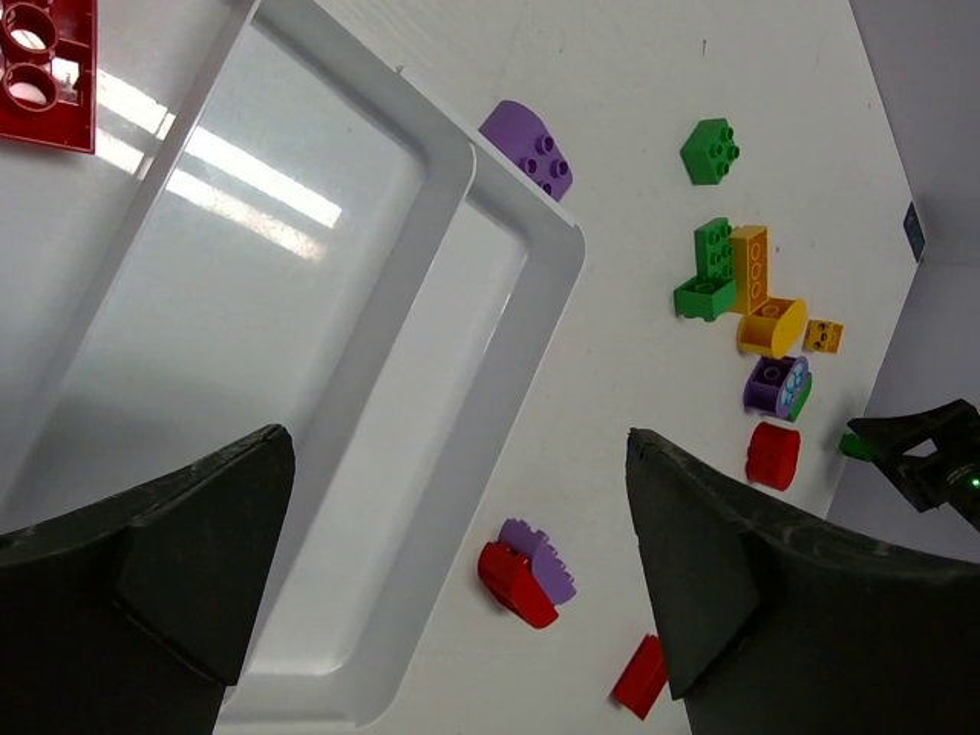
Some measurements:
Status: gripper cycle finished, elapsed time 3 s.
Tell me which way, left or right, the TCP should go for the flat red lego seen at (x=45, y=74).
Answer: left
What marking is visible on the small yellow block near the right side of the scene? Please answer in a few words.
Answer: Dark, face-like markings
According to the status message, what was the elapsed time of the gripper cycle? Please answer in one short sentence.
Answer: The elapsed time was 3 s.
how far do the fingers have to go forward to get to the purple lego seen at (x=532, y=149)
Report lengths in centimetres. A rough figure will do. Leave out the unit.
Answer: 20
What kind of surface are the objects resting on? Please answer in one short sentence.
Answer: The objects are resting on a flat, white surface.
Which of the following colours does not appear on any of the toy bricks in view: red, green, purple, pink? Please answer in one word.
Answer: Pink
